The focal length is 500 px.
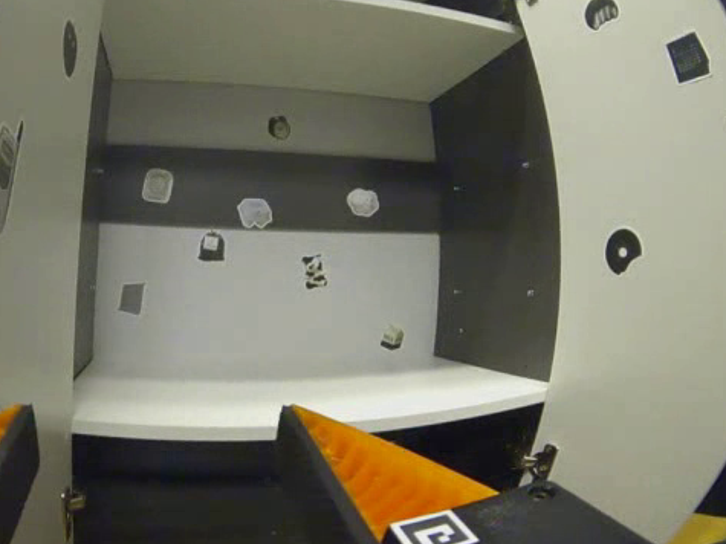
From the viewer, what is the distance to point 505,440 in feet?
1.705

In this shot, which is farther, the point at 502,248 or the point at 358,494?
the point at 502,248

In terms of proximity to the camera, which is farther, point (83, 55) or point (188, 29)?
point (188, 29)

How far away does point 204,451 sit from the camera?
1.893ft

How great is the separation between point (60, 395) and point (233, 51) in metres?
0.469

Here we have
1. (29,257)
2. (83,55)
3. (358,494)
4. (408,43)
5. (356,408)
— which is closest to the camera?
(358,494)

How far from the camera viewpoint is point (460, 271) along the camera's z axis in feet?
2.210

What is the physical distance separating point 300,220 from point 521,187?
292 millimetres

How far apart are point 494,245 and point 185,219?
392 millimetres

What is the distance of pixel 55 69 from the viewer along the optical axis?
0.201 m

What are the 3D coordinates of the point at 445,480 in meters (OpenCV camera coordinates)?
(0.026, 0.058, 0.113)

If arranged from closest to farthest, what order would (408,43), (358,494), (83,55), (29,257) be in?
(358,494)
(29,257)
(83,55)
(408,43)

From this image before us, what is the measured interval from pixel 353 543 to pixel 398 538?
0.037 feet

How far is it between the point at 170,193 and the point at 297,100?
0.758ft

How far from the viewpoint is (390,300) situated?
70.3 centimetres

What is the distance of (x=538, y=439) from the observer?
18.08 inches

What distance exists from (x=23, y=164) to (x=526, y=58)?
524 millimetres

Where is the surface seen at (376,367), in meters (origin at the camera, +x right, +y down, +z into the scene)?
(0.025, 0.143, 0.650)

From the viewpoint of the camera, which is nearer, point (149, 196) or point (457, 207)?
point (149, 196)

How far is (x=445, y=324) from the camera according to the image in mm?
703

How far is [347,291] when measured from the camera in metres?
0.675

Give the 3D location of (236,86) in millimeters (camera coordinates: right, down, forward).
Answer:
(-159, -283, 598)

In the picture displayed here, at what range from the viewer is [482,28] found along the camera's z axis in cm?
48.5
